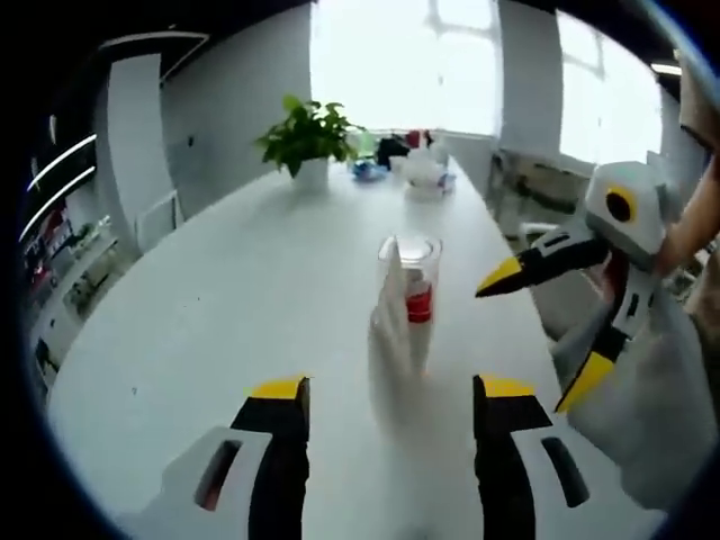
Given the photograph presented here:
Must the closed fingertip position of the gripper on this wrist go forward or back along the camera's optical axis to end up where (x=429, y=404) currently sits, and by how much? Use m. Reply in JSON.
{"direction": "forward", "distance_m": 0.098}

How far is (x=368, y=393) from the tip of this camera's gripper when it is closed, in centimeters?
13.6

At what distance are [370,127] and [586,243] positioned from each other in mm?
2228

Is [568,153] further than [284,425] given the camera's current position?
Yes

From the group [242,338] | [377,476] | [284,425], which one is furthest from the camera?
[242,338]

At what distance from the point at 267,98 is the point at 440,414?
2.704 metres

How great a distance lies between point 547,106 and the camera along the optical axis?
1.342 meters

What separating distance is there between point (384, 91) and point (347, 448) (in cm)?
234.8

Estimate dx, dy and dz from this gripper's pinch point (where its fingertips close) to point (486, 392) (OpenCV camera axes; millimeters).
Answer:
(46, -2, -38)

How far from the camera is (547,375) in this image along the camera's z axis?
8.96 inches

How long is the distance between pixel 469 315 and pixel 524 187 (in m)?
1.938

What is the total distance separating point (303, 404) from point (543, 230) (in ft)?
3.899

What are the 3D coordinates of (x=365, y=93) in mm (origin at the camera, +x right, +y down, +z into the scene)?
(-169, -1657, 1686)

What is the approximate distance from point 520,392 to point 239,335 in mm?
348

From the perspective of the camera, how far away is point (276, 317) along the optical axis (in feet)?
1.074

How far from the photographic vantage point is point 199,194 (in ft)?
7.417

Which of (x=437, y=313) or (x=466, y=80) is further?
(x=466, y=80)

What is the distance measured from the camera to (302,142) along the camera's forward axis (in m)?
0.659

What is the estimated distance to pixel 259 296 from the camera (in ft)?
1.198

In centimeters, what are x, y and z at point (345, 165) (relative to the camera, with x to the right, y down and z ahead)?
(-20.8, -61.3, 120.4)

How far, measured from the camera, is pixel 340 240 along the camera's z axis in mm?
509

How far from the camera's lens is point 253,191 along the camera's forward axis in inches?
37.63

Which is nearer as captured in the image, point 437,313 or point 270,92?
point 437,313

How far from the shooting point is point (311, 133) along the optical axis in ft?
2.255

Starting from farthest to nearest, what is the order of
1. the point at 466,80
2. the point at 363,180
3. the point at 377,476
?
the point at 466,80, the point at 363,180, the point at 377,476

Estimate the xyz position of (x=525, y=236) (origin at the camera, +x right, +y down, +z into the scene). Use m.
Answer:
(0.665, -0.188, 0.963)

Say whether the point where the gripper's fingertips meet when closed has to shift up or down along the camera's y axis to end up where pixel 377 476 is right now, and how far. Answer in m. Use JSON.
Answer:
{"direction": "down", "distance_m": 0.132}
